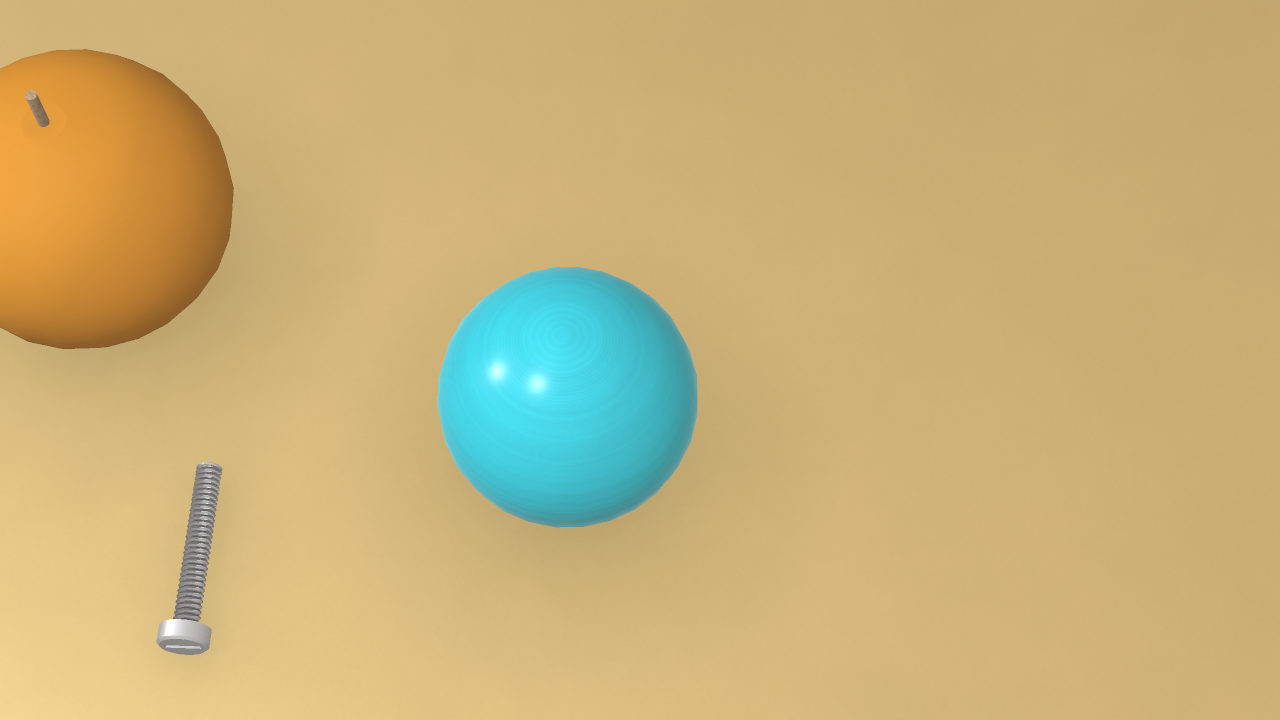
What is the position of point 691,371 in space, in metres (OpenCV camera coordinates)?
(0.011, 0.002, 0.445)

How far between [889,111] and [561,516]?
0.485 feet

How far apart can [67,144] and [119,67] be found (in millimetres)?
26

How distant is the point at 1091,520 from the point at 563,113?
0.541 ft

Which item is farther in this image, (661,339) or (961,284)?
(961,284)

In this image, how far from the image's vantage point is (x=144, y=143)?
1.476 ft

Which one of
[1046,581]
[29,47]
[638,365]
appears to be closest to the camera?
[638,365]

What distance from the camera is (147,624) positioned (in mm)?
460

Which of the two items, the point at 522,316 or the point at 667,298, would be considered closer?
the point at 522,316

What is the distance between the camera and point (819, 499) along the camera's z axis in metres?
0.472

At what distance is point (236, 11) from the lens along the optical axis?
0.538m

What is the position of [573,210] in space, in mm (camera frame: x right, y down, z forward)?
(-16, -37, 508)

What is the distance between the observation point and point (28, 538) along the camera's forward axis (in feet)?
1.542

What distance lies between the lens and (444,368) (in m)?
0.444

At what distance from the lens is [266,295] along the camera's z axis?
0.498m

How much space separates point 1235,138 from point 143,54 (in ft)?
0.908

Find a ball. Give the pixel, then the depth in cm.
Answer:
[567,397], 42.4 cm

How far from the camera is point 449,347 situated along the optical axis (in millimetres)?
446
